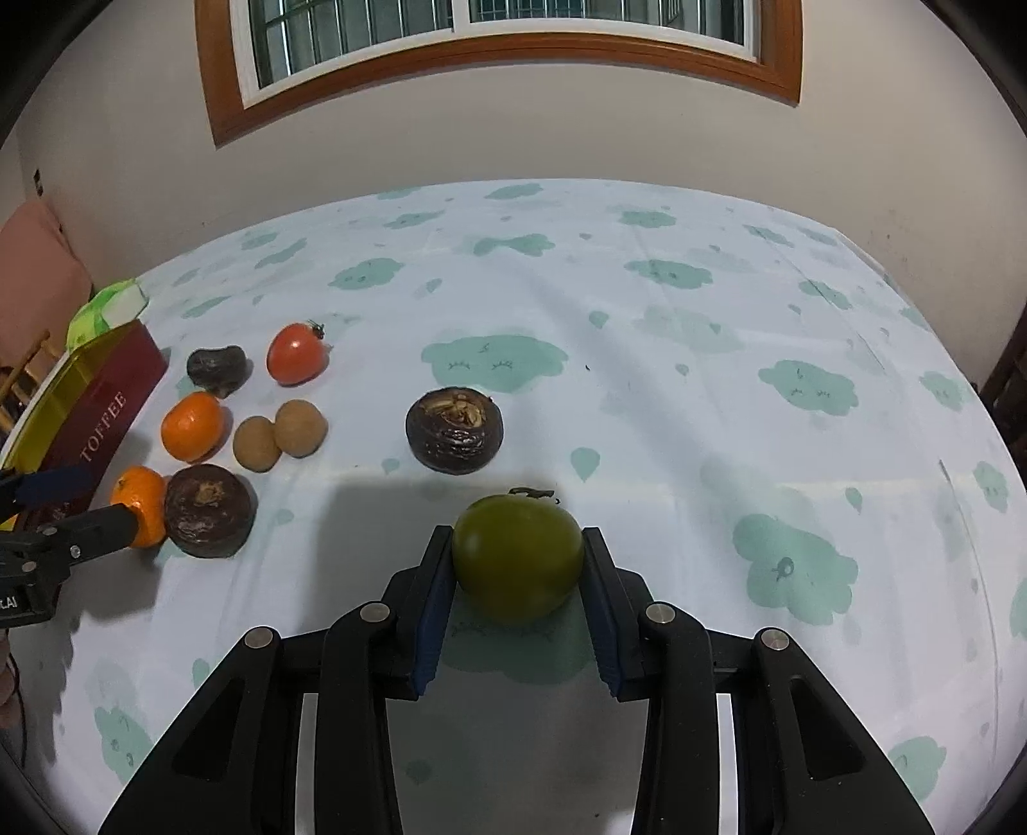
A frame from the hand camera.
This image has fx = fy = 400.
Input: Give me the width of the green tomato at x=518, y=552, please.
1. 112 mm 2. 35 mm 3. 19 mm 4. 62 mm
Output: 2
Input: Which of the two, the green tomato at x=518, y=552 or the red tomato at x=297, y=354, is further from the camera?
1. the green tomato 2. the red tomato
Output: 2
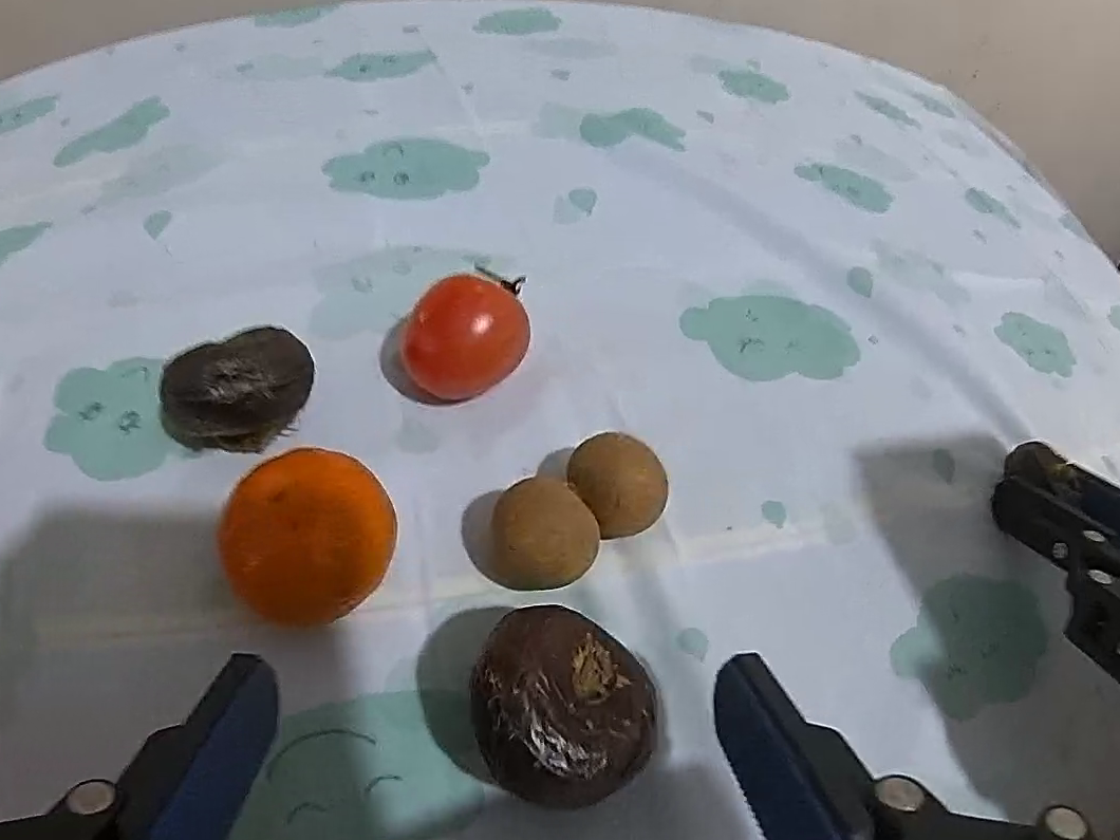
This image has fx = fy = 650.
Input: Give me the width of the tomato at x=469, y=330, please.
1. 53 mm 2. 33 mm
Output: 2
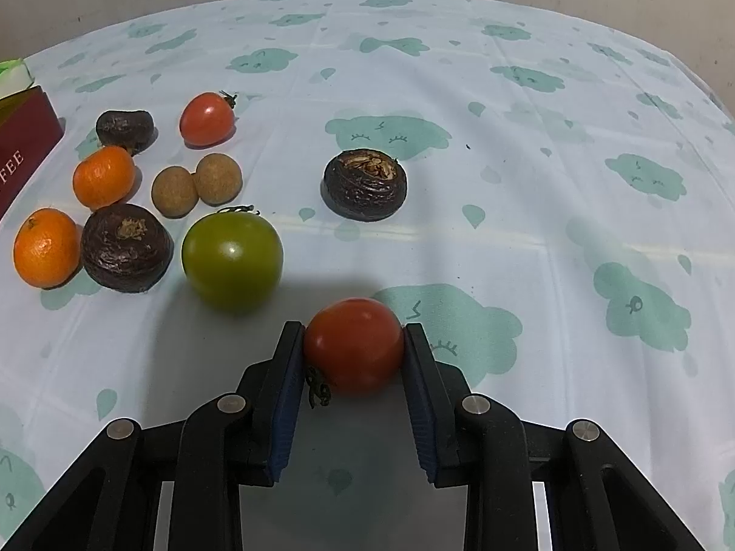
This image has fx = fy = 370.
Input: Give me the width of the red tomato at x=354, y=338, please.
1. 14 mm 2. 3 mm 3. 30 mm 4. 7 mm
Output: 3
